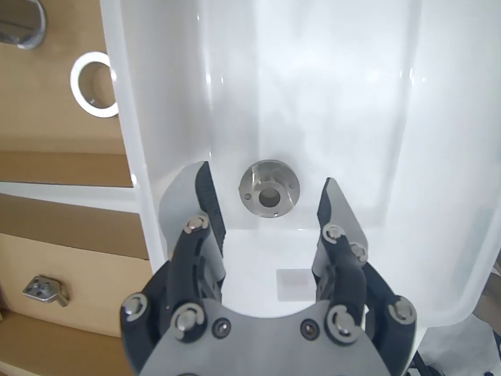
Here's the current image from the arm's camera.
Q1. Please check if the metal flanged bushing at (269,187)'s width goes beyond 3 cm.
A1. Yes

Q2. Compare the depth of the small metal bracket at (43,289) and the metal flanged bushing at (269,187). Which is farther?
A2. The small metal bracket

